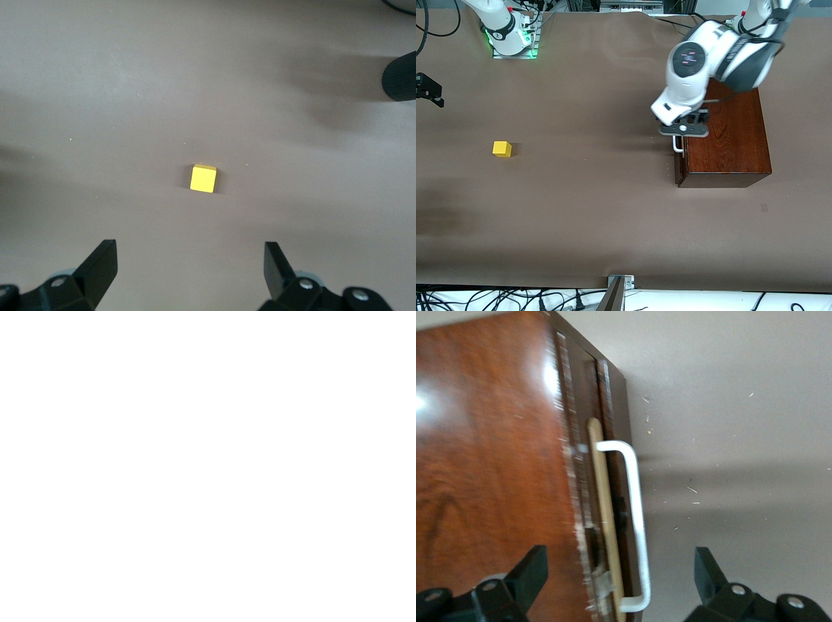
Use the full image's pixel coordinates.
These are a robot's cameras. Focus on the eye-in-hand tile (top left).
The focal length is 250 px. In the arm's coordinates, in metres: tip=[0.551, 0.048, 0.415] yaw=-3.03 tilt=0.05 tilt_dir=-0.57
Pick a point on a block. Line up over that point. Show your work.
Block: at (202, 178)
Spot straight below the gripper: (209, 169)
Error right in the picture: about -0.014 m
Error up in the picture: about -0.019 m
Picture right, in the arm's axes = (cos(yaw), sin(yaw)) = (cos(-3.03), sin(-3.03)) = (-0.994, -0.111)
Picture up, in the arm's axes = (-sin(yaw), cos(yaw)) = (0.111, -0.994)
Move = error right * picture right + error up * picture up = -0.014 * (-0.994, -0.111) + (-0.019) * (0.111, -0.994) = (0.012, 0.020) m
Target = tip + move = (0.551, 0.048) + (0.012, 0.020) = (0.563, 0.068) m
Distance to move = sqrt(0.012^2 + 0.020^2) = 0.023 m
Lined up already (within 0.02 m)? 0.023 >= 0.02, so no
